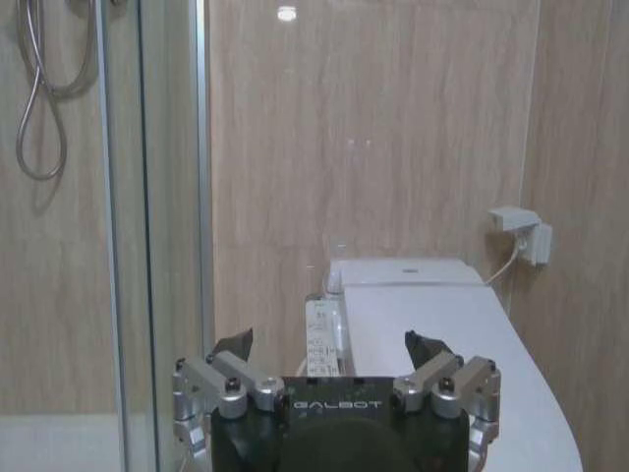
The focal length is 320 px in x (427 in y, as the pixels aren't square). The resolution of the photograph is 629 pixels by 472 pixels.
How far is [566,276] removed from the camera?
920 mm

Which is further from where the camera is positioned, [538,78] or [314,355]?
[538,78]

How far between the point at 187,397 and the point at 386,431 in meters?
0.096

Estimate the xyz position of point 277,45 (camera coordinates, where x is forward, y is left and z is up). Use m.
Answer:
(1.011, 0.129, 0.465)

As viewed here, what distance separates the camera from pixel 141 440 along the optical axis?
68.7 cm

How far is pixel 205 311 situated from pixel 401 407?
3.295 ft

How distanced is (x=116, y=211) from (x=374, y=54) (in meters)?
0.816

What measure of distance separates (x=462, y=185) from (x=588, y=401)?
1.873ft

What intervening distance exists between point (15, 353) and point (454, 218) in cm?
148.0

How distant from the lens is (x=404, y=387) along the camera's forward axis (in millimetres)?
137

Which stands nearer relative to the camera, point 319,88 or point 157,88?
point 157,88

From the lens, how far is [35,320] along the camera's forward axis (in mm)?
1016

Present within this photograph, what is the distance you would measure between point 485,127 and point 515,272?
398mm

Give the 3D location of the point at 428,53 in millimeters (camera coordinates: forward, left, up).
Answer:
(1037, -358, 458)

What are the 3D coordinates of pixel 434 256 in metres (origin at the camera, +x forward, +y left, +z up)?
(1.110, -0.406, -0.041)

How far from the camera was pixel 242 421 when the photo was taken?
0.430ft

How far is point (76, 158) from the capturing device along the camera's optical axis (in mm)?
989

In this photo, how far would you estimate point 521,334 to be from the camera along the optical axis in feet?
3.611

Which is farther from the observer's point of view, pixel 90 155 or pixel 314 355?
pixel 90 155

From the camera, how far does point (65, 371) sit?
1.029 metres

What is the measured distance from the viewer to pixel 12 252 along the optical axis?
3.268 feet
